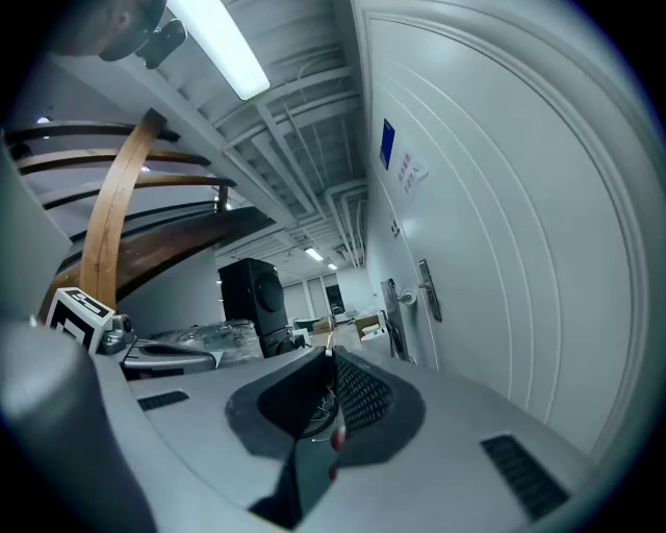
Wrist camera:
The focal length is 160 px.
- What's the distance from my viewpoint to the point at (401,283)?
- 145.8 centimeters
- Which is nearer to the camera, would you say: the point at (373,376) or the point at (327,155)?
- the point at (373,376)
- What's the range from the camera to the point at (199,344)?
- 60.8 centimeters
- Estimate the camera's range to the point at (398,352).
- 111.1 centimeters
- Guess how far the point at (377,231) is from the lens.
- 190.3 centimeters
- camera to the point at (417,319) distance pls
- 112.7 centimeters
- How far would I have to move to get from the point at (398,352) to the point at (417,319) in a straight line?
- 30.8 centimeters
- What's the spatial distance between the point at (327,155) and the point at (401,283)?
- 153.3 centimeters
